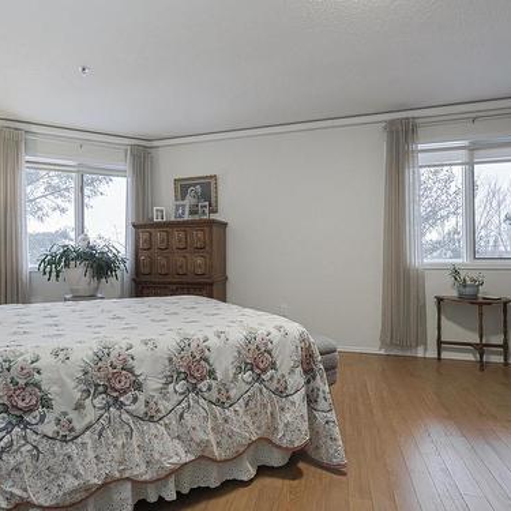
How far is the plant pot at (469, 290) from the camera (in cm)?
352.3
